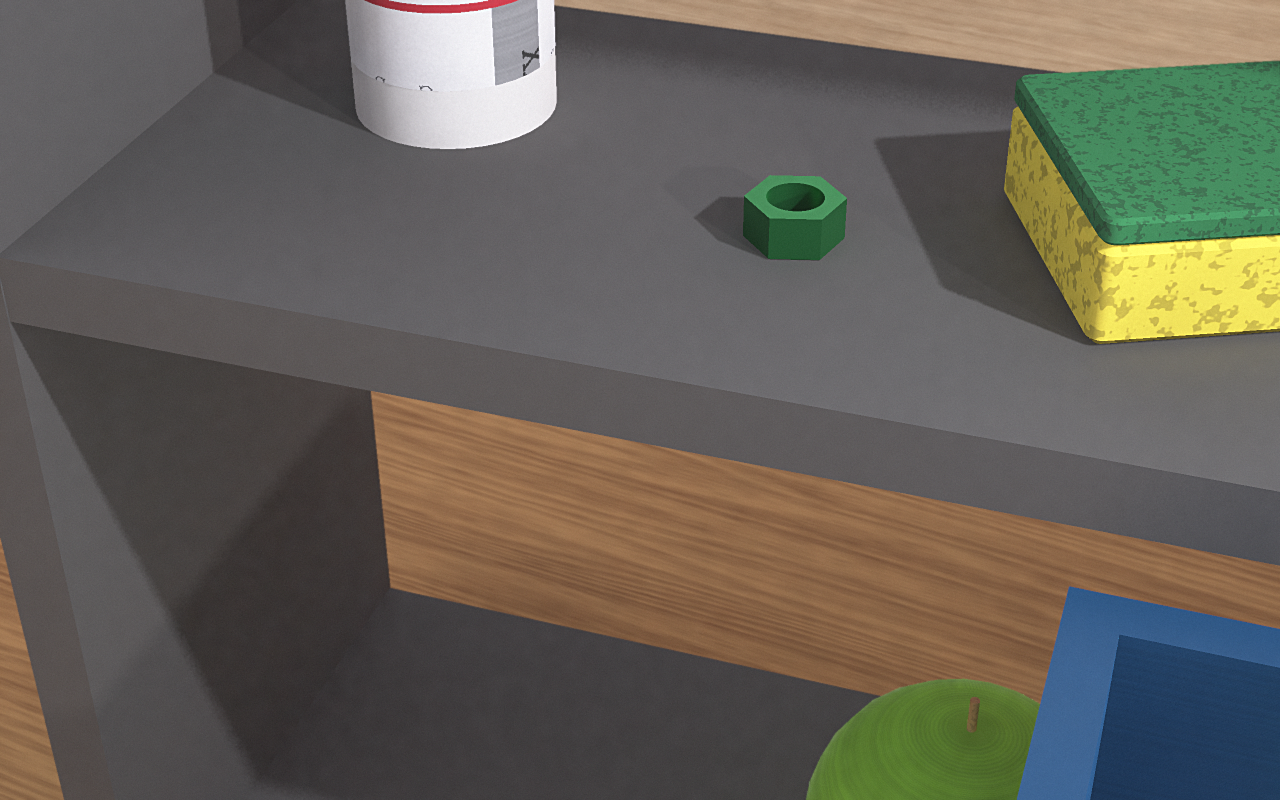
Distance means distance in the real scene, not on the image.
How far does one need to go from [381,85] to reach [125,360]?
0.311ft

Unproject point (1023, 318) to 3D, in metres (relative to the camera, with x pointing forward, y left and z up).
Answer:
(0.403, -0.079, 0.017)

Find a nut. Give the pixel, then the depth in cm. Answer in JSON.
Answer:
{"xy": [794, 217], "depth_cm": 41.7}

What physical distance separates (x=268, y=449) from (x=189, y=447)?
0.047m

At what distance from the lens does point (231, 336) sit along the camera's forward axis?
41.6 centimetres

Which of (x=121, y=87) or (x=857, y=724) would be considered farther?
(x=857, y=724)

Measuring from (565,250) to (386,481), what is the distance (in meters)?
0.347

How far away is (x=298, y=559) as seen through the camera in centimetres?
60.4

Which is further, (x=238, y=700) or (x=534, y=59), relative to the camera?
(x=238, y=700)

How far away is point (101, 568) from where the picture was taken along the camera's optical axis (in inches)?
19.36

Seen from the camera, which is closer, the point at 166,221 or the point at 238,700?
the point at 166,221

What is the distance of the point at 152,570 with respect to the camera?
51.7 centimetres

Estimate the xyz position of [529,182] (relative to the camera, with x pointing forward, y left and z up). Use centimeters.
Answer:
(45.2, 2.5, 5.0)

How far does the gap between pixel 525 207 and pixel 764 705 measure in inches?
9.63

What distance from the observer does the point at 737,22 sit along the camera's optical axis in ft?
9.908

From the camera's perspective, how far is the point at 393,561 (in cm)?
71.8

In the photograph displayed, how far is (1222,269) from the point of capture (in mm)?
386

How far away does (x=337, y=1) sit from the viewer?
53.8cm
